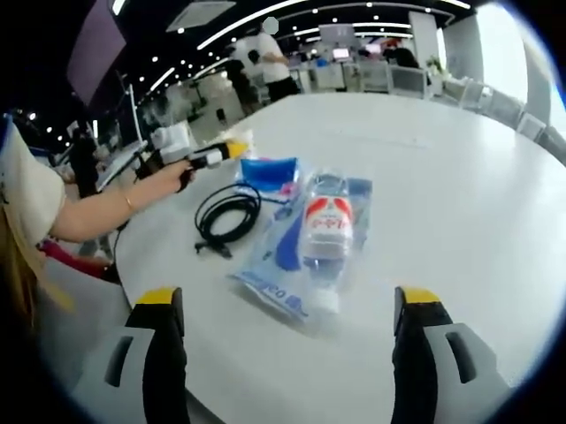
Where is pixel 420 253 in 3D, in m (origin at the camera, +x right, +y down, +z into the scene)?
(0.159, 0.053, 0.178)

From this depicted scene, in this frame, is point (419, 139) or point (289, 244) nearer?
point (289, 244)

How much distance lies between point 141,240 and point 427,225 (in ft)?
1.756

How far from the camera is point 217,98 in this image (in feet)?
13.886

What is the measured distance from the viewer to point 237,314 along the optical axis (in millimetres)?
182

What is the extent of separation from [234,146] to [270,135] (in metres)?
0.205

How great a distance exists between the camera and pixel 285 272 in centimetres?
20.7

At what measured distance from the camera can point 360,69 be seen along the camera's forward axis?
2.057m

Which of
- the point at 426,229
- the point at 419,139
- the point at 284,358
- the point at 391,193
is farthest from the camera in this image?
the point at 419,139

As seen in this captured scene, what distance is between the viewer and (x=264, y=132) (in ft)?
1.881

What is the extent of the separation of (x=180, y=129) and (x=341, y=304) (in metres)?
0.381

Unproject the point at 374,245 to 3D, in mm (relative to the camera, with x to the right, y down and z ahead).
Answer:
(106, 44, 206)

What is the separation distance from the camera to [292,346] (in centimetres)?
14.5

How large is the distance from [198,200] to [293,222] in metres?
0.230

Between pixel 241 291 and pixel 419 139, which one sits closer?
pixel 241 291

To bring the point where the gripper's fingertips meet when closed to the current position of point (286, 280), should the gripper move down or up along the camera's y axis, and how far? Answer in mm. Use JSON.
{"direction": "down", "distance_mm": 24}

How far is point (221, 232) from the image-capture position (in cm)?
28.2

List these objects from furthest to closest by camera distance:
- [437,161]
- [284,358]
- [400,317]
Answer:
[437,161] > [284,358] > [400,317]

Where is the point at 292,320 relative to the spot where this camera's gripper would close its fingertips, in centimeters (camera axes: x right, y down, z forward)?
(-0.6, 5.9, 3.9)

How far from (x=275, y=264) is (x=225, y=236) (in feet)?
0.285

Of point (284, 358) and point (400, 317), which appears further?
point (284, 358)

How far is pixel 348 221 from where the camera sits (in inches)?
6.81

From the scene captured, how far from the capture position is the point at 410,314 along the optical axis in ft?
0.209

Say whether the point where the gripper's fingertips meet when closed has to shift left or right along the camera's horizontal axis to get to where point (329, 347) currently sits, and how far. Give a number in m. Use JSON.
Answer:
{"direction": "right", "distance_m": 0.029}

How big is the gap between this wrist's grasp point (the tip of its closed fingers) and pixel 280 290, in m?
0.062

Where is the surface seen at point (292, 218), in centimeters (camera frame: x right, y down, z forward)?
(0.8, 1.4, 26.6)

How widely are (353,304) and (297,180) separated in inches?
8.38
